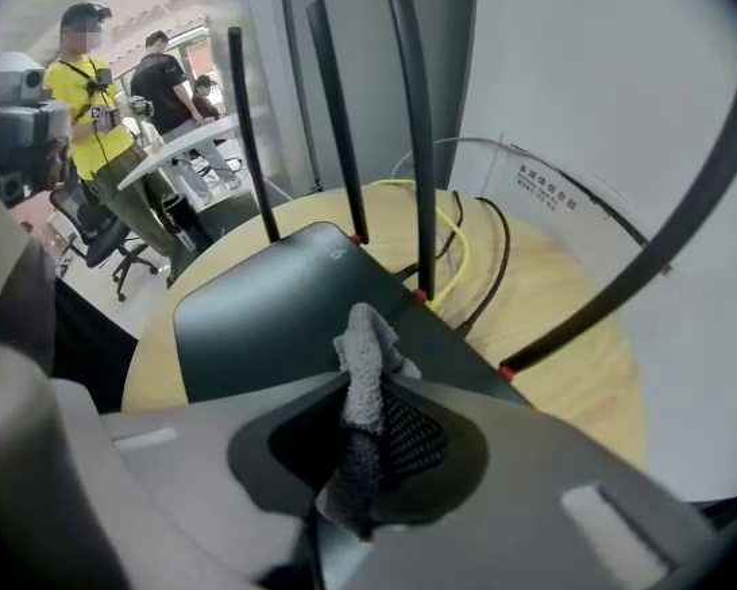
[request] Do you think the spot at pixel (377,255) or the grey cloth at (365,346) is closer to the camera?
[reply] grey cloth at (365,346)
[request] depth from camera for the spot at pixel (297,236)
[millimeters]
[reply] 179
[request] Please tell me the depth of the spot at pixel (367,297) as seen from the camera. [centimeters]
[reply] 14.2
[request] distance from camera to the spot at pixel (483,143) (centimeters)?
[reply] 27.5
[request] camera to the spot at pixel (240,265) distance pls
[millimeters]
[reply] 162
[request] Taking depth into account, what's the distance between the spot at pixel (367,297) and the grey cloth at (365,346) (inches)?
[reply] 1.8
